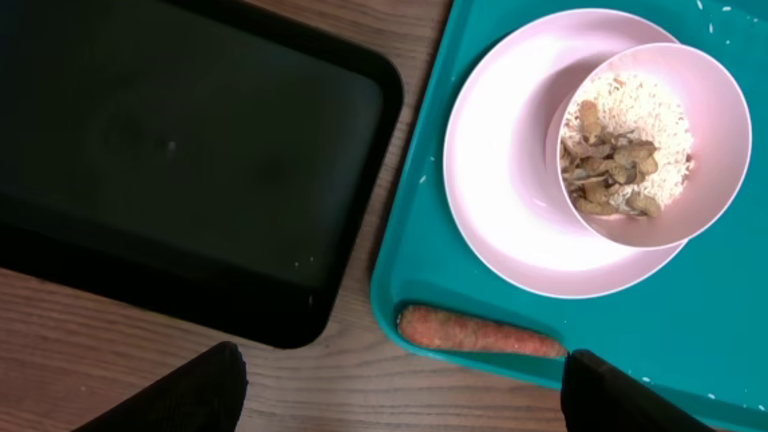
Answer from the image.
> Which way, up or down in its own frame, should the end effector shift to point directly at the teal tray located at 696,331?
To aim directly at the teal tray located at 696,331, the end effector must shift, in its own frame, down.
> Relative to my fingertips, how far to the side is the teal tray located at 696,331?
Should be 22.2 centimeters right.
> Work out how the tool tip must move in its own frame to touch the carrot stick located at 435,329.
Go 2.0 centimeters right, 12.2 centimeters down and 15.3 centimeters forward.
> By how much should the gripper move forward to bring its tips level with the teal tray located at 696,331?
Approx. 18.6 centimeters.
